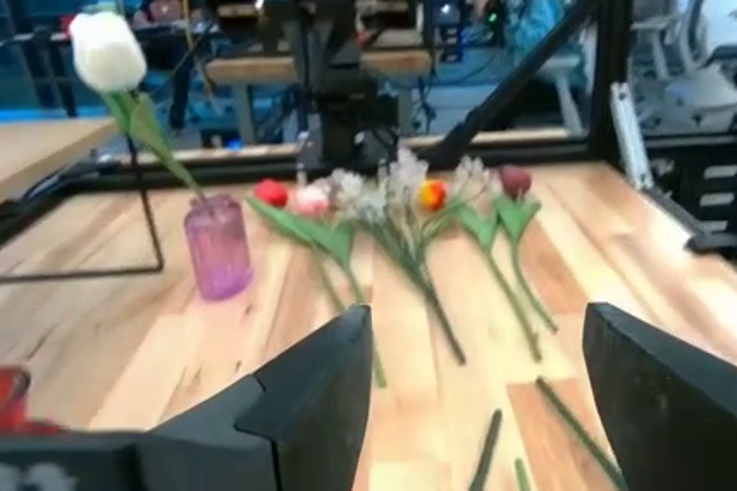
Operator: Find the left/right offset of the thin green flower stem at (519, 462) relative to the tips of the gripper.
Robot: For the thin green flower stem at (519, 462): 3.7 centimetres right.
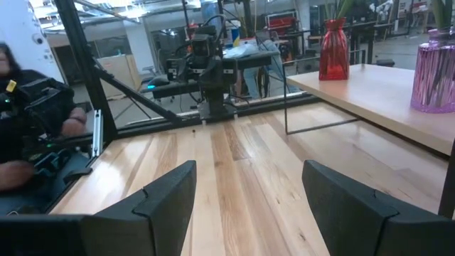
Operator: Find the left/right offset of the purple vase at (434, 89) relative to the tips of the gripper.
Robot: For the purple vase at (434, 89): 20.4 centimetres right.
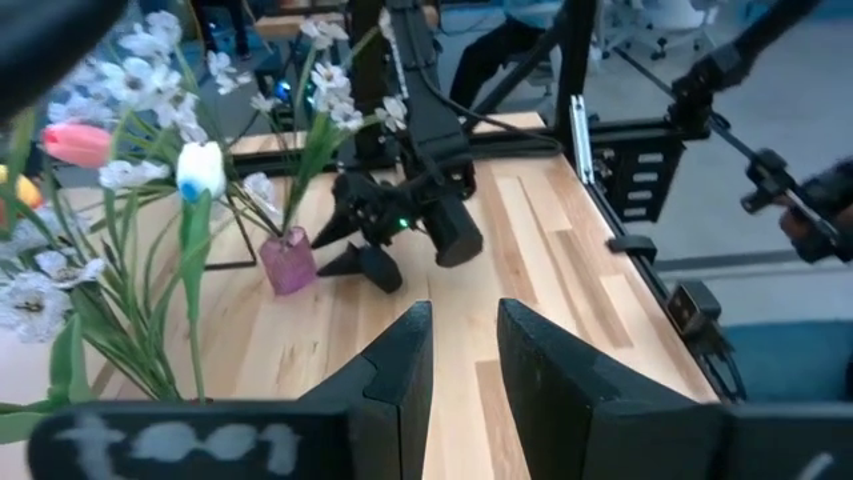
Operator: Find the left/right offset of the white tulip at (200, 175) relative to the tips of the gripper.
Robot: For the white tulip at (200, 175): 18.4 centimetres left.
